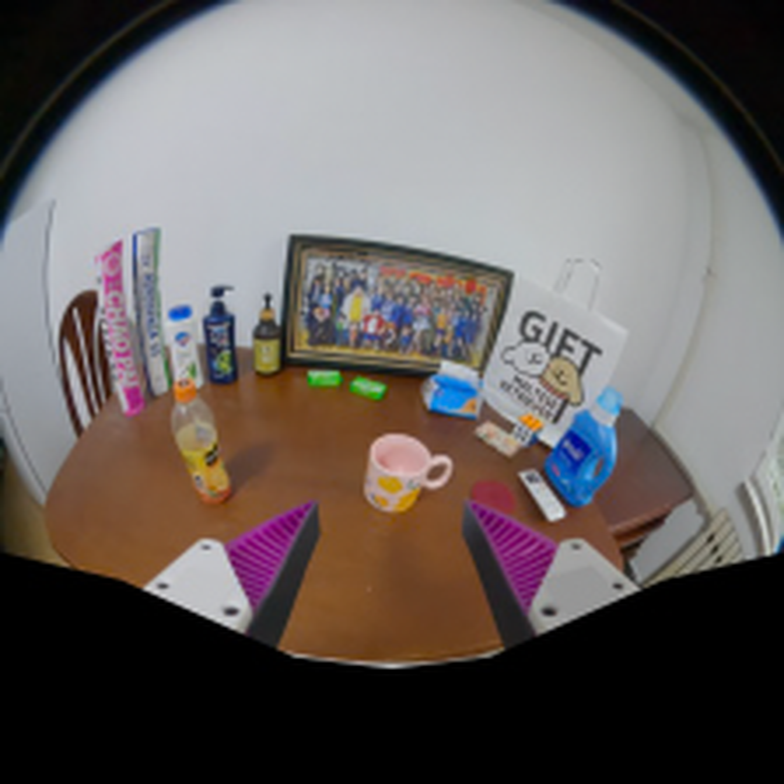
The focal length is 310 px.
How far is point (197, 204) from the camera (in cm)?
60.7
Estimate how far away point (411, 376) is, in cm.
88.3
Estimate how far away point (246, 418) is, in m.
0.607
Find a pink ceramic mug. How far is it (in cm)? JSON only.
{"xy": [386, 484], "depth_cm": 44.2}
